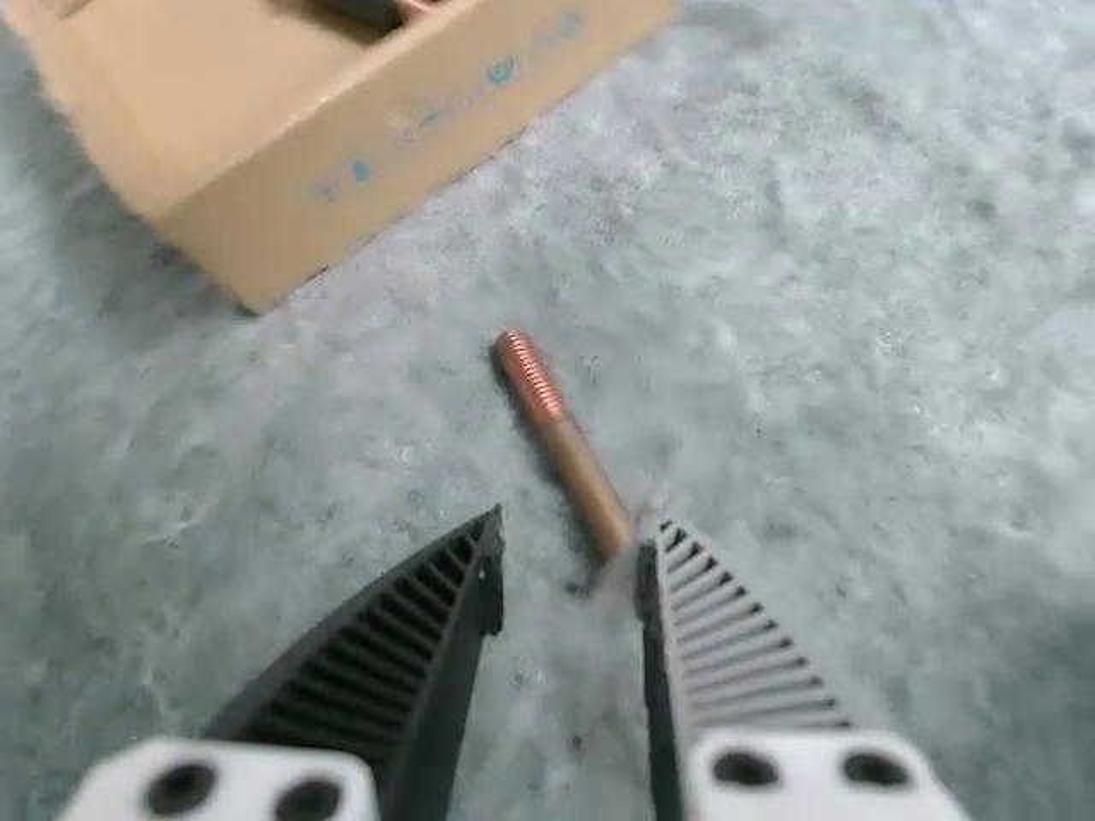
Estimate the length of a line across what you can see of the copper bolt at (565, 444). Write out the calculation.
True size ≈ 6.4 cm
Edges: (505, 332), (623, 550)
Apparent size = √((623 − 505)² + (550 − 332)²) = 248 px
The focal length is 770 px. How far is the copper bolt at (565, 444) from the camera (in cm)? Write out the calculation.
Distance from the camera = focal length × true size / apparent size = 770 × 6.4 / 248 = 19.9 cm
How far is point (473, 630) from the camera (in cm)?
11.3
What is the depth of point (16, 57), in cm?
27.3
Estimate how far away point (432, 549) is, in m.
0.114
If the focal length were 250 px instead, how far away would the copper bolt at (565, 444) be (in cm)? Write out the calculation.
Distance from the camera = focal length × true size / apparent size = 250 × 6.4 / 248 = 6.5 cm
